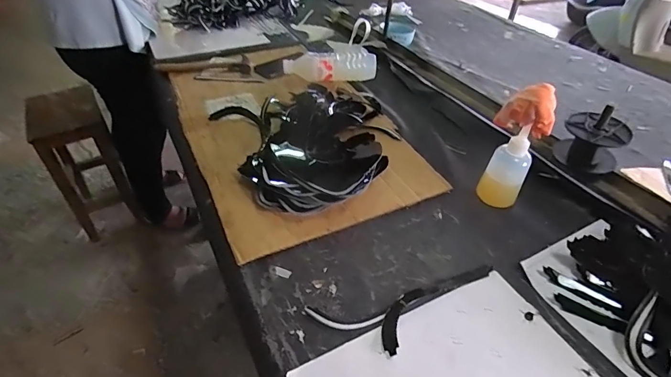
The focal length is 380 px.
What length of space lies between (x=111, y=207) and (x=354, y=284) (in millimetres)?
1569

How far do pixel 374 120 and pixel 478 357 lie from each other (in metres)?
0.539

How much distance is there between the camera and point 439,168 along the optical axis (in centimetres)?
74.5

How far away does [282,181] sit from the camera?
61.6 cm

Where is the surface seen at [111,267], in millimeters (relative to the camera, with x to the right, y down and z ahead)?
(-905, 317, 1532)

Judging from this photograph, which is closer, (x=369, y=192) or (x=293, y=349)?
(x=293, y=349)

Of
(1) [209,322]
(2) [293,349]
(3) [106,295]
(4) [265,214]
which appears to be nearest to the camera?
(2) [293,349]

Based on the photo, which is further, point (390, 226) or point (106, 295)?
point (106, 295)

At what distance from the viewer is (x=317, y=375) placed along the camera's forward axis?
1.405 feet

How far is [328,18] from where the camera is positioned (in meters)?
1.327

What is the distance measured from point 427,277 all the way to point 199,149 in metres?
0.491

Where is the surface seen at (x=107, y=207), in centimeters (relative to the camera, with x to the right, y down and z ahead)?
(-101.4, 8.6, 169.1)

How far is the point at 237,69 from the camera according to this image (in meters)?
1.025

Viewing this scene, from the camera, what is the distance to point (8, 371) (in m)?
1.208

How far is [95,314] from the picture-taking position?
4.521 feet

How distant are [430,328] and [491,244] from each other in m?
0.187

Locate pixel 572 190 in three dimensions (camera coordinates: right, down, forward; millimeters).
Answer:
(428, 3, 687)

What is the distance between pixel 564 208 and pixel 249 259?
537 millimetres

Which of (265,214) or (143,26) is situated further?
(143,26)

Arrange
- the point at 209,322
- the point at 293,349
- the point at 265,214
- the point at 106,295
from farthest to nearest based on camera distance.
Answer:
the point at 106,295
the point at 209,322
the point at 265,214
the point at 293,349

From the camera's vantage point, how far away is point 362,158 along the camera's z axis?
2.259 feet

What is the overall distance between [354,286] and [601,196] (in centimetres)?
46.2

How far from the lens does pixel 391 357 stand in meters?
0.444
